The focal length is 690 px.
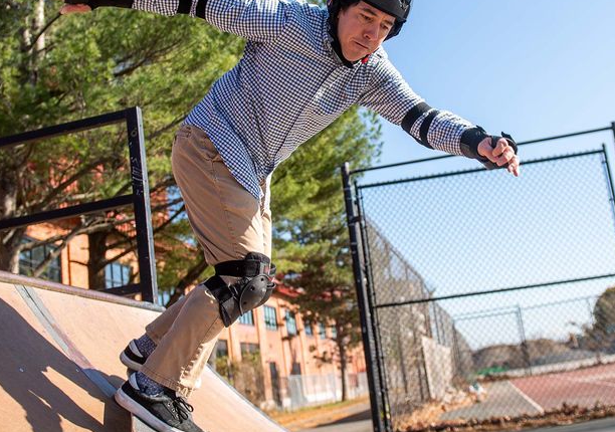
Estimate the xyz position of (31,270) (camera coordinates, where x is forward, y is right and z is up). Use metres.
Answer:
(13.01, -5.23, -1.04)

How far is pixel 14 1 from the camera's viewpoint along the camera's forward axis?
11.1m

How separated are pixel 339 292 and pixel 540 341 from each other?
14.9m

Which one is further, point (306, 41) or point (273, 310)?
point (273, 310)

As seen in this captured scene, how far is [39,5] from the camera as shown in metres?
11.6

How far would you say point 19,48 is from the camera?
1111cm

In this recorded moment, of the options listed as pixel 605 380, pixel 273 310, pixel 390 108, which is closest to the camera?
pixel 390 108

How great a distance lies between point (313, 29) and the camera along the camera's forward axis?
8.15ft

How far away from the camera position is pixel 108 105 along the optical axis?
32.9ft

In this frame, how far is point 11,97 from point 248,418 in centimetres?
774

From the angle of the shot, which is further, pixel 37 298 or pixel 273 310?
pixel 273 310

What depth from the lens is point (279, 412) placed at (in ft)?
95.4

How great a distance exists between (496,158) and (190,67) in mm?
9102

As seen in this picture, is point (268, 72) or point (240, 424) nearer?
point (268, 72)

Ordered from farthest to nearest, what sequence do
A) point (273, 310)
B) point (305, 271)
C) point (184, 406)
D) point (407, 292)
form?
point (273, 310) → point (305, 271) → point (407, 292) → point (184, 406)

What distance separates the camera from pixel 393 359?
962cm

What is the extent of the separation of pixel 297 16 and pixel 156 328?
128 cm

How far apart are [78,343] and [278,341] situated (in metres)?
36.4

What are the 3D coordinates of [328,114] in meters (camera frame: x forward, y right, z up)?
(2.69, 0.08, 0.40)

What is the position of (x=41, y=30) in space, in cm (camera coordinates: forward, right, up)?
(1094, -423, 295)

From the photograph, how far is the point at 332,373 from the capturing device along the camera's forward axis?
44.6 meters

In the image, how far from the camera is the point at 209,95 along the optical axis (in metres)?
2.64

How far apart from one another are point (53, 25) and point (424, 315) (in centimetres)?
798
